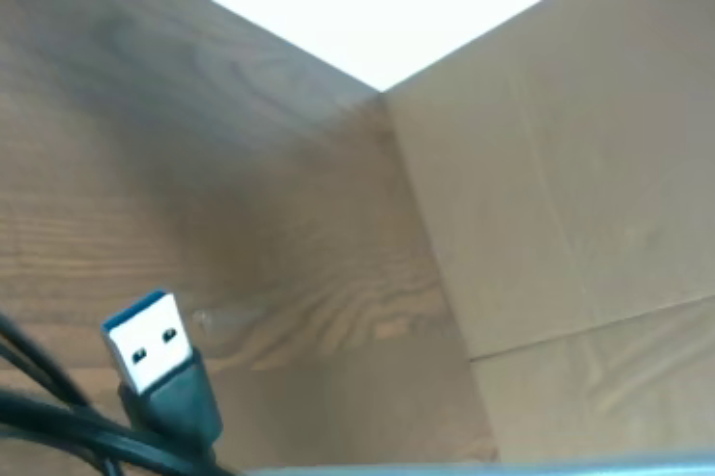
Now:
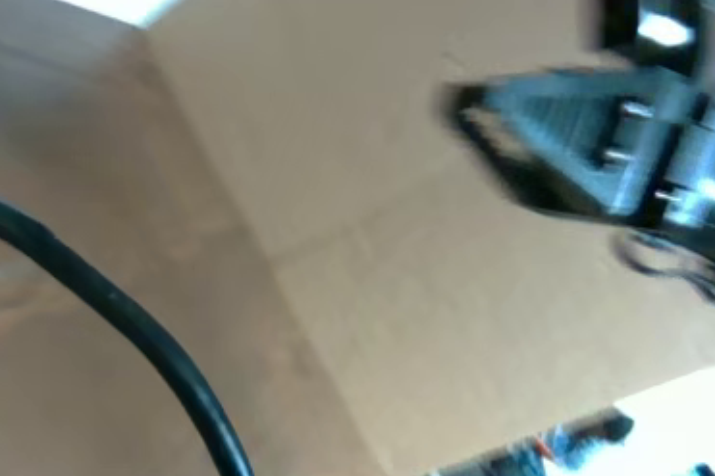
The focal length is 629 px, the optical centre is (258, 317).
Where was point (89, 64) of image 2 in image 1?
[330, 121]
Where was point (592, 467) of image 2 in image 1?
out of view
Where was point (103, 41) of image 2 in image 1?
[346, 100]
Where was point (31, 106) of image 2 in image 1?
[271, 154]
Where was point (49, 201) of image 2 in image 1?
[270, 252]
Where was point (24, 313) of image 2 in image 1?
[225, 365]
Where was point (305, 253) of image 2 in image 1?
[514, 355]
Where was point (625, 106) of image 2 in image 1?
out of view
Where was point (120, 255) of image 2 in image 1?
[326, 321]
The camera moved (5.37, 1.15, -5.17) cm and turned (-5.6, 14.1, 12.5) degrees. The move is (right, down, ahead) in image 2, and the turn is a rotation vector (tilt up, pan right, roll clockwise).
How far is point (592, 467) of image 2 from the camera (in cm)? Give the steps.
In image 1: out of view, so can't triangulate
Depth ≈ 292.4 cm
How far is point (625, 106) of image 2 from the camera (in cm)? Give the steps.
In image 1: out of view, so can't triangulate
Depth ≈ 27.1 cm
